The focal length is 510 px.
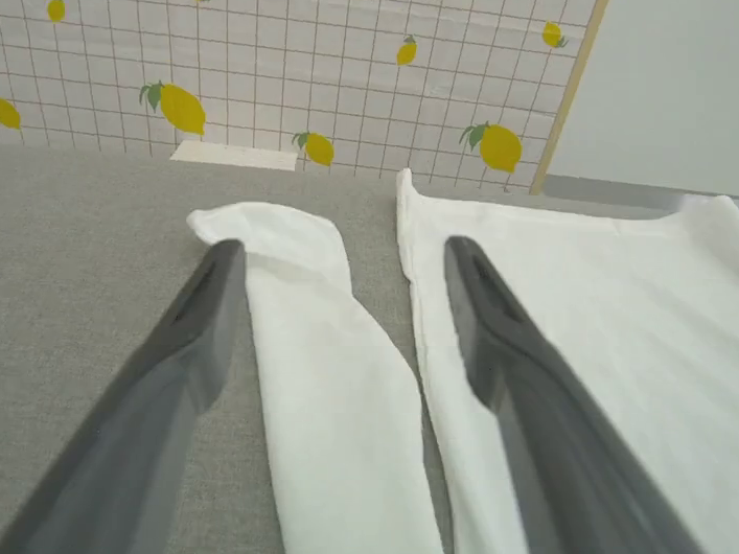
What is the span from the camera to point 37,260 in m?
0.30

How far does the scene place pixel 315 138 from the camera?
0.94 meters

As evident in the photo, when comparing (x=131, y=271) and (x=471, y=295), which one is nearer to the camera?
(x=471, y=295)

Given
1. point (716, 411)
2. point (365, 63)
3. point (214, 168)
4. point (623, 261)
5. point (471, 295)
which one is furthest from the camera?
point (365, 63)

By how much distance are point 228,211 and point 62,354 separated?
0.14 m

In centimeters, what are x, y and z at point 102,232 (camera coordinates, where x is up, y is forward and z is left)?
(3.0, 33.0, 18.0)

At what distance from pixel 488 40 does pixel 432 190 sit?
0.27 meters

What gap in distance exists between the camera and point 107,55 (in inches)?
32.52

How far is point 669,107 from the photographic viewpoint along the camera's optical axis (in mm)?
1106

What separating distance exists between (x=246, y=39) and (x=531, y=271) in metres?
0.69

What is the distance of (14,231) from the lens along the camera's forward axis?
12.58 inches

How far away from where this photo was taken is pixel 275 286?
0.31 m

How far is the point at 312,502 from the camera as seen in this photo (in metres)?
0.22

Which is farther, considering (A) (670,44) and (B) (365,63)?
(A) (670,44)

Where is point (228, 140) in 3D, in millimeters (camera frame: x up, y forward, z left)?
(261, 937, 269)

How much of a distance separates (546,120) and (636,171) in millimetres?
404

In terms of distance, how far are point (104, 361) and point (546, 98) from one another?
0.87 meters

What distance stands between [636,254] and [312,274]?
0.25m

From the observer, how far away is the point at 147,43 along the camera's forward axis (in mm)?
815

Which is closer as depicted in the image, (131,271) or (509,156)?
(131,271)

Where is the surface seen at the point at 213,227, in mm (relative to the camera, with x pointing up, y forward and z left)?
(32, 323, 101)

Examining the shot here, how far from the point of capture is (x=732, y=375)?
1.016 ft

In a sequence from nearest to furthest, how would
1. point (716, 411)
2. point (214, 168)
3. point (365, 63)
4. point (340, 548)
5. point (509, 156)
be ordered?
point (340, 548) < point (716, 411) < point (214, 168) < point (365, 63) < point (509, 156)
